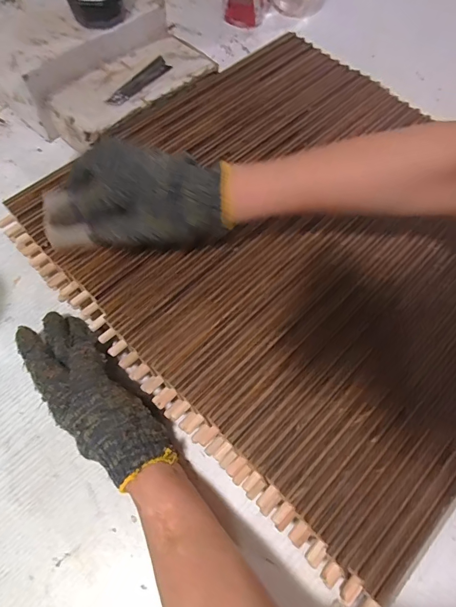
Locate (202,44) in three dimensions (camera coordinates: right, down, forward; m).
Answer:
(-0.041, -0.418, 0.621)

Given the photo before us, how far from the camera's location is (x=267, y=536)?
1.083 feet

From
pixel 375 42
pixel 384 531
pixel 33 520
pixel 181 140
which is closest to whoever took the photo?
pixel 384 531

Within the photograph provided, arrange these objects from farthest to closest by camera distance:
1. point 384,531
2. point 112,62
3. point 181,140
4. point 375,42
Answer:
point 375,42 > point 112,62 > point 181,140 > point 384,531

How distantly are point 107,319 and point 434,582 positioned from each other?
14.10 inches

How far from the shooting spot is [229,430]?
31.4 cm

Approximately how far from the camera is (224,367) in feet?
1.105

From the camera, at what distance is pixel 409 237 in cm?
40.1

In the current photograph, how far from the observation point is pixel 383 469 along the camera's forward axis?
0.308 meters

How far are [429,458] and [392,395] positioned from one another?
0.180 ft

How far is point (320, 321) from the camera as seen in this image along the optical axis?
0.361 meters

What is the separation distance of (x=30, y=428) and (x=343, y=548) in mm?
285

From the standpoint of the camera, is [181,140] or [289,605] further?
[181,140]

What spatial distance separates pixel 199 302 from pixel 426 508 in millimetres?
249

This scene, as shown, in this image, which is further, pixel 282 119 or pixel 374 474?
pixel 282 119

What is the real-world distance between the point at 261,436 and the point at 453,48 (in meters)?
0.784

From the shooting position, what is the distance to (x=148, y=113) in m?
0.460

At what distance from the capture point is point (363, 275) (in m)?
0.386

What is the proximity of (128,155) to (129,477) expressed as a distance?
25.8 centimetres

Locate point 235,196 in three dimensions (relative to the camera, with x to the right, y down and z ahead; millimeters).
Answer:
(7, -90, 323)

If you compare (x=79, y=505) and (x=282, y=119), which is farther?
(x=282, y=119)

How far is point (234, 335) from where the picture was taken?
0.350m

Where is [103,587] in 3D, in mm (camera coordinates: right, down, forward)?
(-100, 229, 310)
